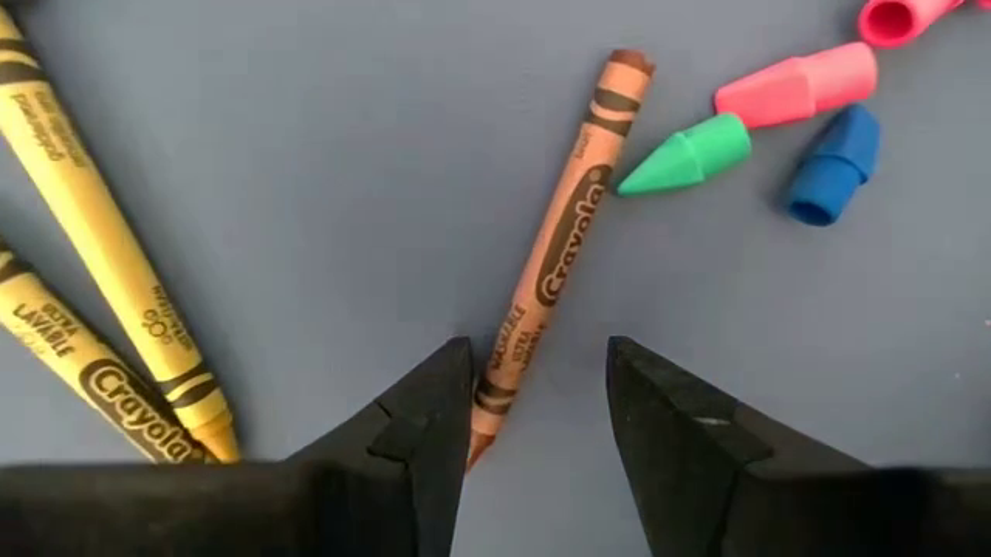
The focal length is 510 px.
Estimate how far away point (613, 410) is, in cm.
9.9
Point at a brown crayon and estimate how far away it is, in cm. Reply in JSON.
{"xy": [553, 254], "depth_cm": 9.6}
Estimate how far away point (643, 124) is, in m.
0.096
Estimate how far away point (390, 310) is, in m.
0.102
